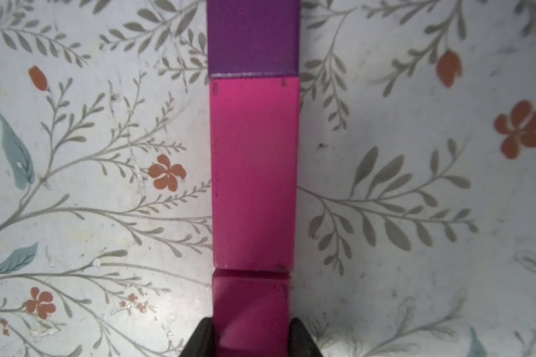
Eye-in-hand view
Query: how far left right up down to get on the pink block at pixel (255, 172)
I need it in mm.
Result: 0 mm to the right and 61 mm up, then it's aligned.
Query: I'm the arm. In my wrist camera, how far is the purple block at pixel (253, 36) above or below where I'm pointing? I need it in mm.
Result: Roughly 98 mm up.
Query: Tell me how much farther the gripper must advance to line up with the purple block at pixel (253, 36). I need it in mm.
Result: Roughly 21 mm ahead of the tips.
Query: What's the along-axis gap between the gripper tips and the pink block at pixel (255, 172)? I need it in mm.
Result: Roughly 10 mm ahead of the tips.
